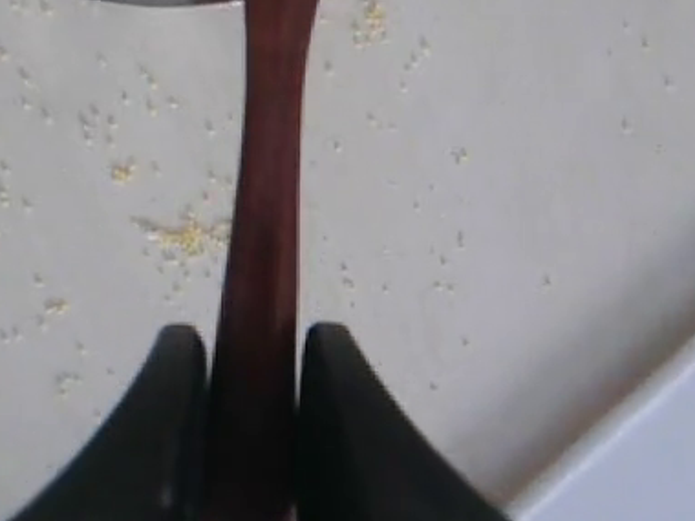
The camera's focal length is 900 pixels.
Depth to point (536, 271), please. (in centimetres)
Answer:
About 27.0 centimetres.
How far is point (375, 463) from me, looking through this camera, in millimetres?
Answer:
About 87 millimetres.
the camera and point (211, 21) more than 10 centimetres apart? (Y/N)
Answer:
Y.
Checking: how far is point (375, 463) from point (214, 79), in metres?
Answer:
About 0.143 metres.
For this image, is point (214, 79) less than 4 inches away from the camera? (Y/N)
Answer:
N.
